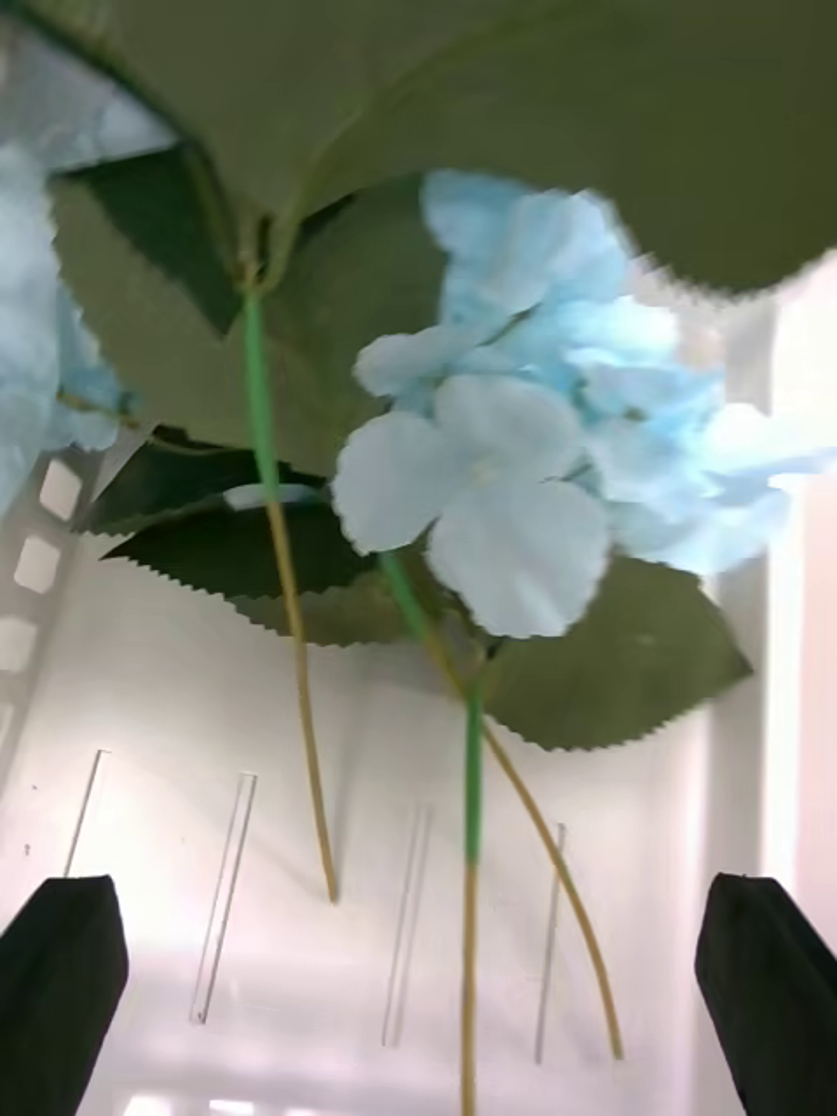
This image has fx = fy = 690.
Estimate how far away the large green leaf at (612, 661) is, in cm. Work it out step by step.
Physical size ≈ 8.9 cm
Opposite edges: (509, 726), (708, 601)
Apparent size = √((708 - 509)² + (726 - 601)²) = 235 px
Depth = focal length · physical size / apparent size = 690 · 8.9 / 235 = 26.1 cm
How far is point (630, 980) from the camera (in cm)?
22.9
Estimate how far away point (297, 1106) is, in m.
0.20
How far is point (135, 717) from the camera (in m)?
0.22
